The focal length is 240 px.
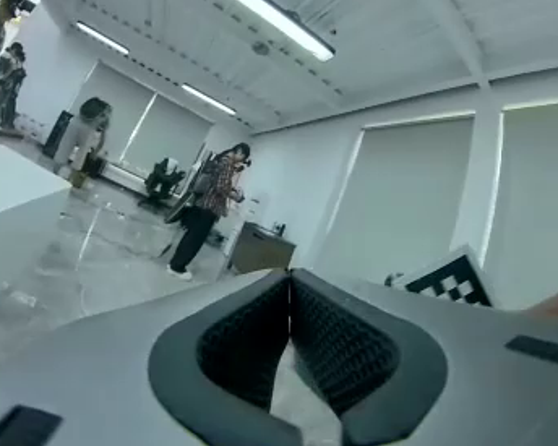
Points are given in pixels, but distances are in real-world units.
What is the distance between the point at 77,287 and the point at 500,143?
11.323ft

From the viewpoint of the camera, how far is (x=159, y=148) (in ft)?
14.628

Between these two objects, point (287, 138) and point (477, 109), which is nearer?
point (477, 109)

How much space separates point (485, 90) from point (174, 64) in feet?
15.221

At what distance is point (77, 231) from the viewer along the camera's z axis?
224.8 centimetres

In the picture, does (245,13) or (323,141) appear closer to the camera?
(245,13)

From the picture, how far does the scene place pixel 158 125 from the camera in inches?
168.73

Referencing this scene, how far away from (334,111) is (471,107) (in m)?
1.918

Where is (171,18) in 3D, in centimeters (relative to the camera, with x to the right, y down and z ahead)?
(-158.8, -274.8, 248.0)

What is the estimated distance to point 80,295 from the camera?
1463 millimetres

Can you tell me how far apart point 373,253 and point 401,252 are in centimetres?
31.2

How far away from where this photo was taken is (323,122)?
363.9 cm

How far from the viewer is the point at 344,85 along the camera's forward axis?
2.777 metres

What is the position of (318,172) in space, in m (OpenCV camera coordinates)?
(0.573, -0.708, 3.442)

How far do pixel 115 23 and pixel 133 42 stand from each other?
504 mm

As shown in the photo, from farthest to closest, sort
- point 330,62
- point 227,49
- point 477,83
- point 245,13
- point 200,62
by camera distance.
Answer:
1. point 200,62
2. point 227,49
3. point 330,62
4. point 245,13
5. point 477,83

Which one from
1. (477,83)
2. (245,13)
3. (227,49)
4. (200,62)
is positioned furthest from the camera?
(200,62)

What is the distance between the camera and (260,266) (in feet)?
10.404

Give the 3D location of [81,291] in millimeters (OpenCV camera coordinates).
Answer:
(-1357, 554, 1516)

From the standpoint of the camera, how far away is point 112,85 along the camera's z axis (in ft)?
12.121

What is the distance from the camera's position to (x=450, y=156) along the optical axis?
1.984 m

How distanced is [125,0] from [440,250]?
5.014 m

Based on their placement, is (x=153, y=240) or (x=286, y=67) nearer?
(x=286, y=67)
